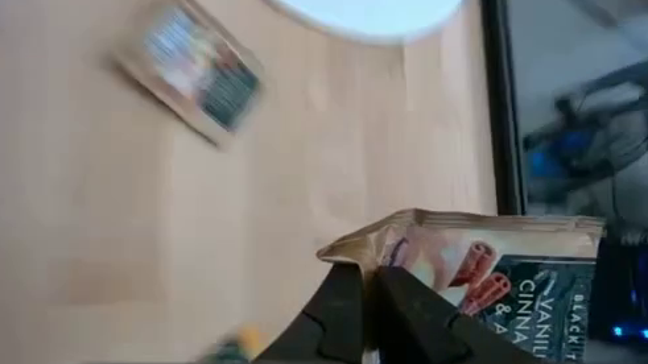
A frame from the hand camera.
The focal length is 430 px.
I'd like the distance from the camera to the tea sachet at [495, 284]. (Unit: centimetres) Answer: 11.9cm from the camera.
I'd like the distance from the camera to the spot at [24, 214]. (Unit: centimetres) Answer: 19.2cm from the camera.
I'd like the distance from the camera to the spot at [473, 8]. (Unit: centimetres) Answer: 41.4cm from the camera.
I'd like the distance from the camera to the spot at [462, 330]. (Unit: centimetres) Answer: 6.7cm from the camera.
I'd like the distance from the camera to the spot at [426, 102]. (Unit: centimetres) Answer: 35.5cm from the camera.
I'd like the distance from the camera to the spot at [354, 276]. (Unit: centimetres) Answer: 9.3cm from the camera.
